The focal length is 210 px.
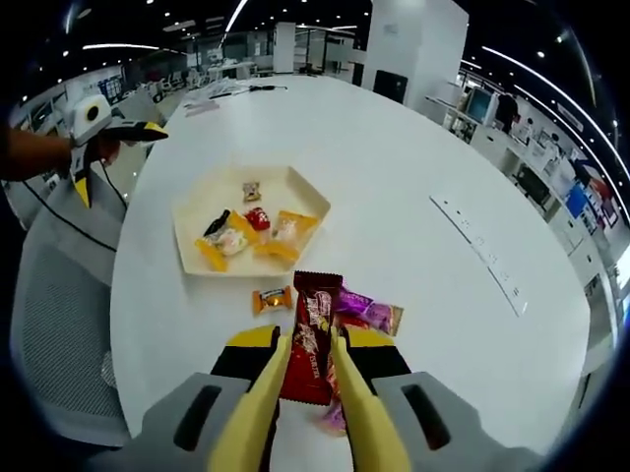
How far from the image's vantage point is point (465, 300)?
0.225m

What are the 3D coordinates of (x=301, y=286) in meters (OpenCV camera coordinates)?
(-0.007, 0.035, 0.144)

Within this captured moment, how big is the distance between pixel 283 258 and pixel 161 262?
174mm

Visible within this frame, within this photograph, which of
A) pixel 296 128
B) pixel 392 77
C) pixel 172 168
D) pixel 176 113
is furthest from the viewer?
pixel 392 77

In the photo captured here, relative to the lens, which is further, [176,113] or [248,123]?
[176,113]

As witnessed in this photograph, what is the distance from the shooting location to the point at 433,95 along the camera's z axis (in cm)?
203.8

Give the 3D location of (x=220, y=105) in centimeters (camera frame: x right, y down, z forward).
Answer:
(-38.9, -55.6, 68.6)

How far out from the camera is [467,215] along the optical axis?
341 mm

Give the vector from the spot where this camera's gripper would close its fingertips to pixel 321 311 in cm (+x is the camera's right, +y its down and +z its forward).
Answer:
(-0.5, -0.6, 0.6)

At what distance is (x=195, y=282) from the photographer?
0.220m

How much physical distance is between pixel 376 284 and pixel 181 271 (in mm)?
245

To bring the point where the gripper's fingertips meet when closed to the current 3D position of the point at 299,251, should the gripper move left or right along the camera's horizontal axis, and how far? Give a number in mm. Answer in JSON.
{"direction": "left", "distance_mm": 25}

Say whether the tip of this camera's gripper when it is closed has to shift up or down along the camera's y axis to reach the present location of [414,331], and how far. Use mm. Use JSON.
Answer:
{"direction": "down", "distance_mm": 53}

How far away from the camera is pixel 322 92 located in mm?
870

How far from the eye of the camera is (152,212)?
0.941ft

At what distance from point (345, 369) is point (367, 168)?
398 millimetres

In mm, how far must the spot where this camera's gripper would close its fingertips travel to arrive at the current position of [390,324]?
104

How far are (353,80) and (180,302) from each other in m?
3.937

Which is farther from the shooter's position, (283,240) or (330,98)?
(330,98)

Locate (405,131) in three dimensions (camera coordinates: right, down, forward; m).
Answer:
(0.321, -0.369, 0.603)

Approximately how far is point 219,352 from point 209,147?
1.506 ft

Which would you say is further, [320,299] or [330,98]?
[330,98]

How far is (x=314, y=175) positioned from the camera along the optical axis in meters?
0.370

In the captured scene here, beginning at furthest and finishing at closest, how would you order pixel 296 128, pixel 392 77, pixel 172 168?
pixel 392 77
pixel 296 128
pixel 172 168

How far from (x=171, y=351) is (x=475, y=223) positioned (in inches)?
21.19

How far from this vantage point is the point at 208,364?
6.45 inches

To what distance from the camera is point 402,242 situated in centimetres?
28.4
